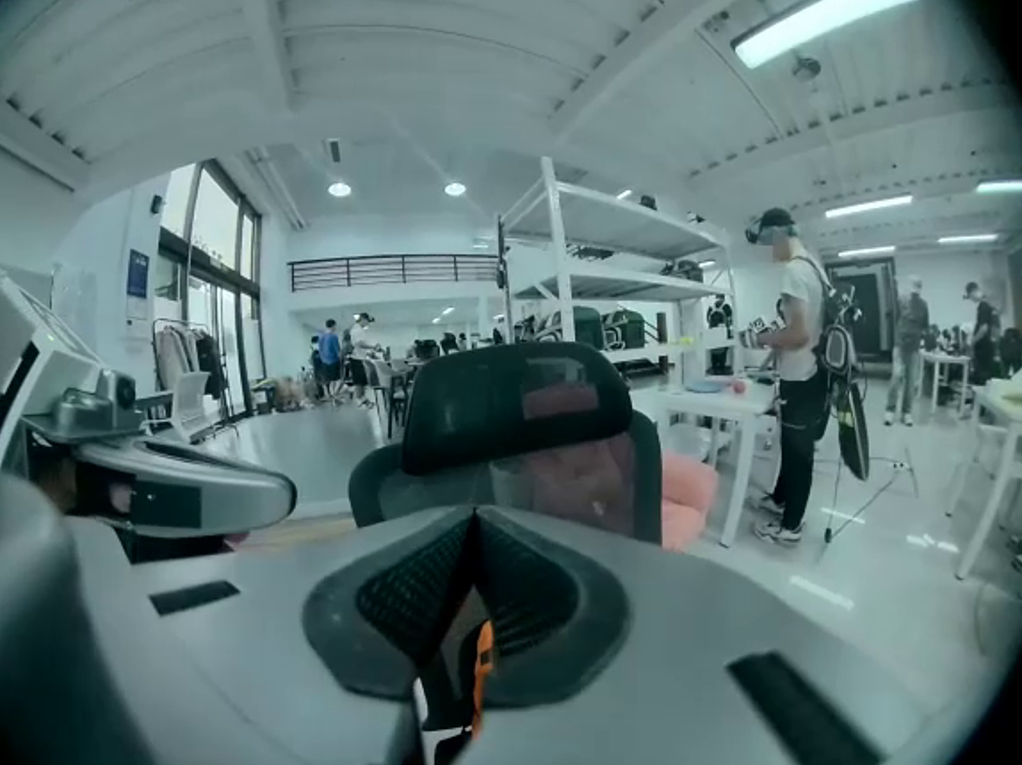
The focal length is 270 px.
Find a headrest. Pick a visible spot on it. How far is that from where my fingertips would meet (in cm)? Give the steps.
Where the fingertips would meet: at (457, 503), depth ≈ 10.7 cm
Headrest: at (520, 399), depth ≈ 39.8 cm
Forward = object depth - fingertip depth = 39.8 - 10.7 = 29.1 cm
Right of the fingertips ≈ 7.6 cm
Down from the fingertips ≈ -2.0 cm
Total distance = sqrt(forward^2 + right^2 + down^2) = sqrt(29.1^2 + 7.6^2 + (-2.0)^2) = 30.1 cm
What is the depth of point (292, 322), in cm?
636.7
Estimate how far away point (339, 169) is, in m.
4.568
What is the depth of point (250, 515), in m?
0.094
